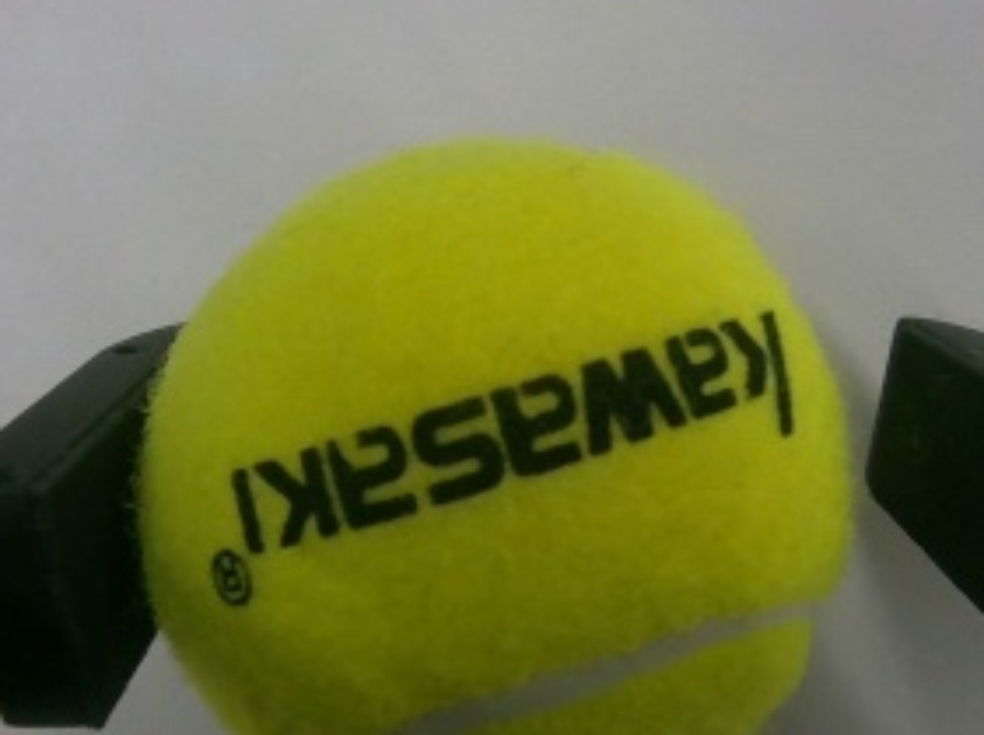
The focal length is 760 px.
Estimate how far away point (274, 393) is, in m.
0.062
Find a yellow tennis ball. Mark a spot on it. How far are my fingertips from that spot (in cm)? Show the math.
Where the fingertips would meet: pixel (556, 418), depth ≈ 11.2 cm
Yellow tennis ball: pixel (495, 453), depth ≈ 6.1 cm
Ahead = object depth − fingertip depth = 6.1 − 11.2 = -5.1 cm
Right of the fingertips ≈ -0.9 cm
Down from the fingertips ≈ 0.0 cm
Distance = √(ahead² + right² + down²) = √((-5.1)² + (-0.9)² + 0.0²) = 5.2 cm
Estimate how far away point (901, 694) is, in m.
0.103
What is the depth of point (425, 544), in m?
0.061
